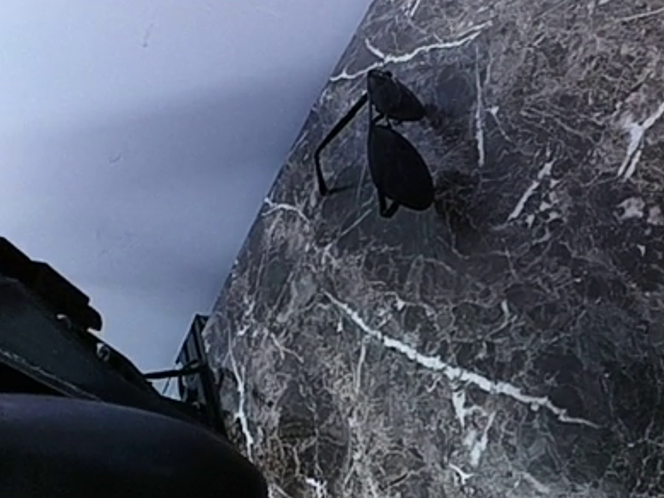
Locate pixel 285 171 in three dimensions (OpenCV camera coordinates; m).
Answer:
(-0.054, -0.090, 0.673)

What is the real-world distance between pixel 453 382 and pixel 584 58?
19.9 centimetres

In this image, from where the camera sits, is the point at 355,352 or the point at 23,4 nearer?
the point at 355,352

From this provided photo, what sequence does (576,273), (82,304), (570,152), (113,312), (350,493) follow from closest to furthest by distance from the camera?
1. (82,304)
2. (576,273)
3. (570,152)
4. (350,493)
5. (113,312)

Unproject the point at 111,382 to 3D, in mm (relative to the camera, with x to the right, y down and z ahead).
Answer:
(-57, 33, 141)

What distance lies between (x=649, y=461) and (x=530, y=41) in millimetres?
275

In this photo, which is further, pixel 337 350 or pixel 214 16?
pixel 214 16

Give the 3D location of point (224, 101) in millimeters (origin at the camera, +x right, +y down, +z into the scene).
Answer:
(-132, -180, 693)

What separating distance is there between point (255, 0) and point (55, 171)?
0.312m

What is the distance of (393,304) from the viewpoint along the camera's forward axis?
376 millimetres

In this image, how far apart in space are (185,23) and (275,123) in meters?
0.169

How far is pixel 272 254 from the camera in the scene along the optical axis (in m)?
0.607

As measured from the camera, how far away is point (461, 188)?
0.361 metres

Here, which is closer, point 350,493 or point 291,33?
point 350,493

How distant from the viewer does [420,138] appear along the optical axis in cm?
42.8

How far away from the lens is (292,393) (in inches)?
17.93

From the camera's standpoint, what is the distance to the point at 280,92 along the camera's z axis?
2.332ft

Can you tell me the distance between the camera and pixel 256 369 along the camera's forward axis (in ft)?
1.747

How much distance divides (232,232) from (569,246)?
1.772 feet

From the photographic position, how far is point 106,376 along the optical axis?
142 mm

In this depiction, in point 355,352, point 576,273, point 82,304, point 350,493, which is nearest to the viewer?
point 82,304

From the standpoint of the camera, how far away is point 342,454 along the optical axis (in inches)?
14.24

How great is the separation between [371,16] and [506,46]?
30.3 cm
